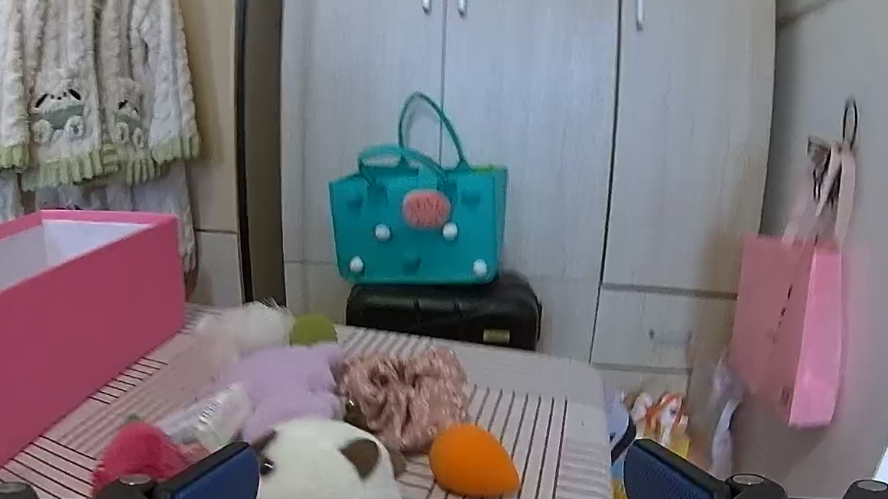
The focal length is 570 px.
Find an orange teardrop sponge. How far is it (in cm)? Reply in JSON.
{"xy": [470, 462], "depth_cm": 30.8}
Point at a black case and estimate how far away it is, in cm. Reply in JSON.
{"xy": [500, 314], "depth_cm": 100.1}
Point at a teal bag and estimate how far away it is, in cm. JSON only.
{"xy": [415, 221], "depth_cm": 98.0}
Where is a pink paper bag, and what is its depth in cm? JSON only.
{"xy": [785, 352], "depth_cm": 75.1}
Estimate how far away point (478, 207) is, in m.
0.982
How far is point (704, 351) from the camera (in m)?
1.191
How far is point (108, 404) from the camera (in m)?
0.377
